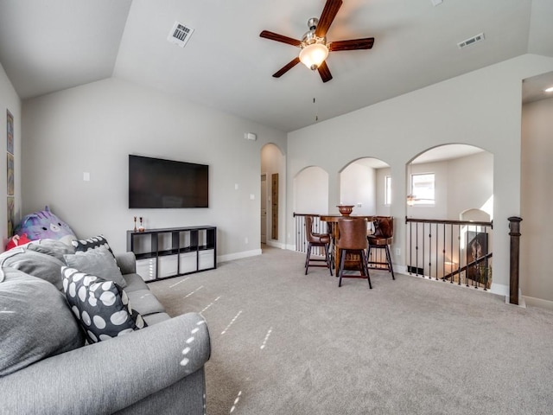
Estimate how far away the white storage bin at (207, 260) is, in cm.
427.0
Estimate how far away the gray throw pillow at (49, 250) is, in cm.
183.2
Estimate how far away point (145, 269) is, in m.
3.611
